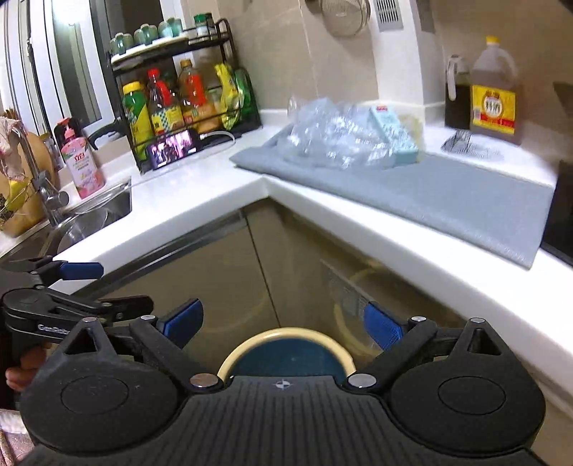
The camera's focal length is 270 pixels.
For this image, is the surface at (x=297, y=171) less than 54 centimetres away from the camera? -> Yes
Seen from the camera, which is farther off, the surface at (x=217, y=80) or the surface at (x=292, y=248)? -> When the surface at (x=217, y=80) and the surface at (x=292, y=248) are compared by camera distance, the farther is the surface at (x=217, y=80).
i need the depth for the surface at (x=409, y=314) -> From the viewpoint of this photo, the surface at (x=409, y=314) is 29.3 centimetres away.
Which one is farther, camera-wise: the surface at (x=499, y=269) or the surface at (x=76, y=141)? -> Of the surface at (x=499, y=269) and the surface at (x=76, y=141), the more distant from the viewpoint is the surface at (x=76, y=141).
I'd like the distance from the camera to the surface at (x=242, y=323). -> The camera sees the surface at (x=242, y=323) at a depth of 57.1 centimetres.
